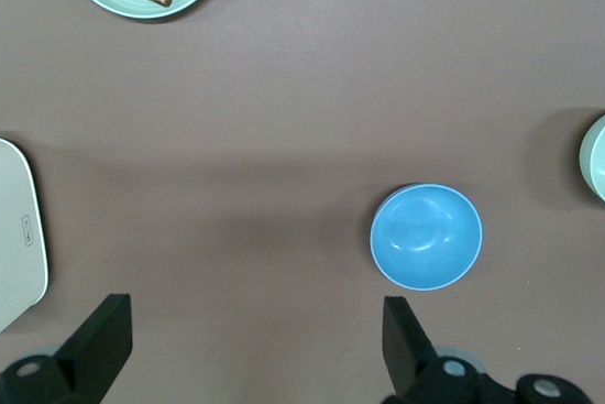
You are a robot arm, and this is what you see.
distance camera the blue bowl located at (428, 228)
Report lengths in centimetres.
About 55.1 centimetres from the camera.
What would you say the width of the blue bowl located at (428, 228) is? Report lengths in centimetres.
Probably around 13.2 centimetres.
